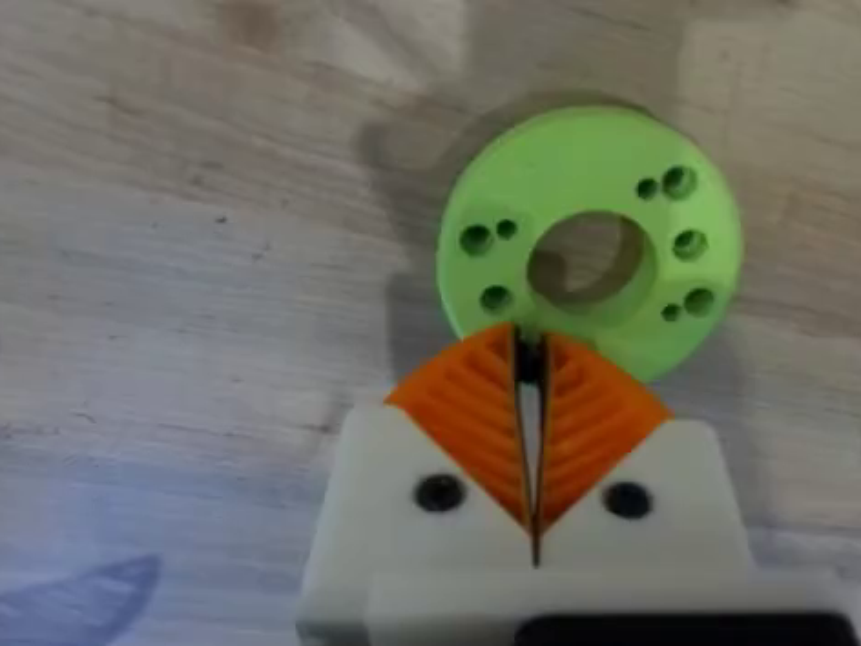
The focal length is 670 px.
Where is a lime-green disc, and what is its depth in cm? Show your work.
Position in the image: (570, 161)
Edge pixels: (450, 199), (739, 269)
Span in pixels = √((739 - 450)² + (269 - 199)²) = 297 px
Physical span ≈ 9.0 cm
Depth = focal length × physical span / span in pixels = 670 × 9.0 / 297 = 20.3 cm
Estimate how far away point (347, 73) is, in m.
0.185
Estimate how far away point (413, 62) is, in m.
0.185
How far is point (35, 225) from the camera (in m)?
0.195
